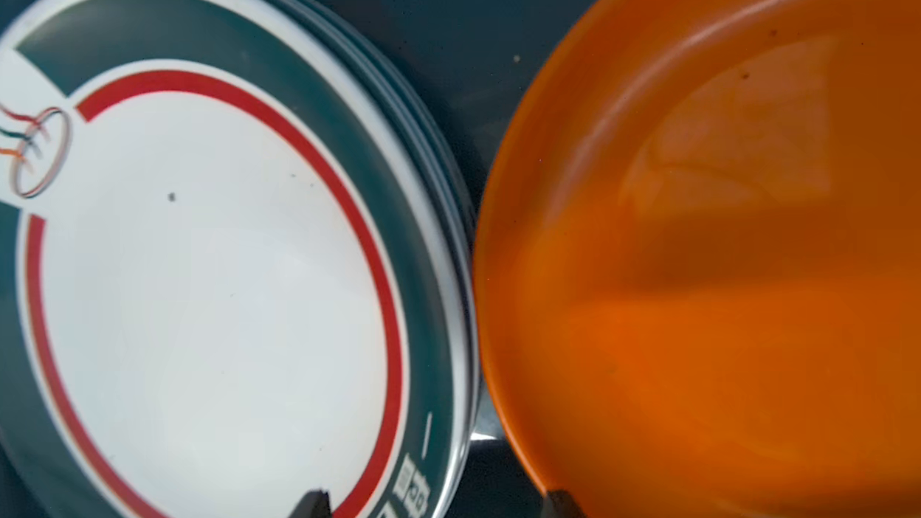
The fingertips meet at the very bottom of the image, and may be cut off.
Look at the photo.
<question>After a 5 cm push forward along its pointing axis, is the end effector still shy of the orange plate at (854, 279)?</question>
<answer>no</answer>
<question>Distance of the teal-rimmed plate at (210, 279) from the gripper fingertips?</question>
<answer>About 10.0 cm.</answer>
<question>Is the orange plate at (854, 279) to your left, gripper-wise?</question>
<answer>no</answer>
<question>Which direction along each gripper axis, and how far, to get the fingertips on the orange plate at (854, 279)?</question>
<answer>Right: 9.1 cm, up: 3.1 cm, forward: 2.8 cm.</answer>
